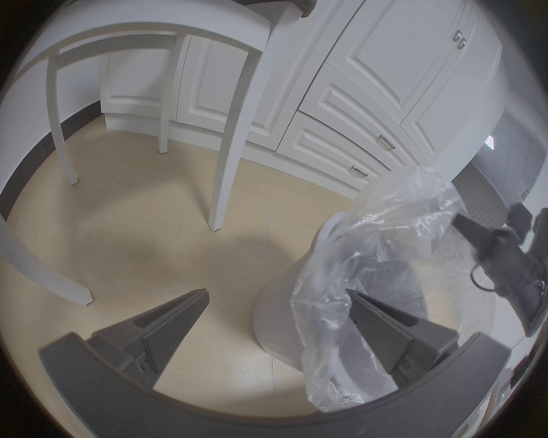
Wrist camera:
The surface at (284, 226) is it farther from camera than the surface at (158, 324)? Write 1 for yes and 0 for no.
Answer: 1
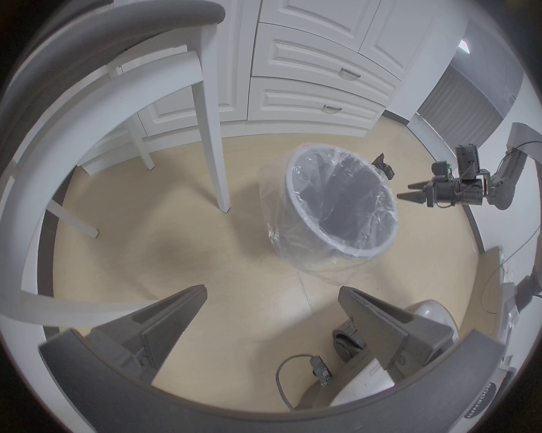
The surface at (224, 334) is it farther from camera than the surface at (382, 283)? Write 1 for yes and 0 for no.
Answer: 0
